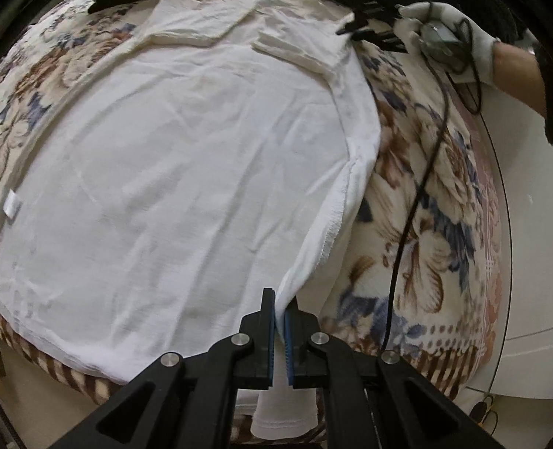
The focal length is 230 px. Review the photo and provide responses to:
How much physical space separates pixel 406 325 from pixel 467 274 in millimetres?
154

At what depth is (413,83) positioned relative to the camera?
264mm

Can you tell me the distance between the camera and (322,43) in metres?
0.22

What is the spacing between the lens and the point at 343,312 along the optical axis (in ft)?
0.65

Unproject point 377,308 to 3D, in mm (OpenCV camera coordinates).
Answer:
(107, 88, 210)

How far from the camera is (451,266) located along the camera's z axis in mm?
249

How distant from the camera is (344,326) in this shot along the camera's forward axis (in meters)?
0.20

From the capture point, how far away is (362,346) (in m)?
0.20

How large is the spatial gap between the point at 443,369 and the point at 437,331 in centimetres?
8.0

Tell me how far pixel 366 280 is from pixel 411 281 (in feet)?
0.24

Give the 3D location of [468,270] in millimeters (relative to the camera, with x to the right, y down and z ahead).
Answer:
(304, 68, 255)

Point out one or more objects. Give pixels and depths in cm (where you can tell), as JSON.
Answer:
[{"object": "floral blanket", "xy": [433, 190], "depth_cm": 26.0}, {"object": "white wall", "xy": [525, 213]}, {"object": "sleeve", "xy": [296, 50], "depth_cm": 21.1}, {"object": "white T-shirt", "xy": [186, 176]}]

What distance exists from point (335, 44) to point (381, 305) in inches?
12.99

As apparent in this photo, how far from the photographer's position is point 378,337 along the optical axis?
20.5cm

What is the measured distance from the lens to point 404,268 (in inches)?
8.99
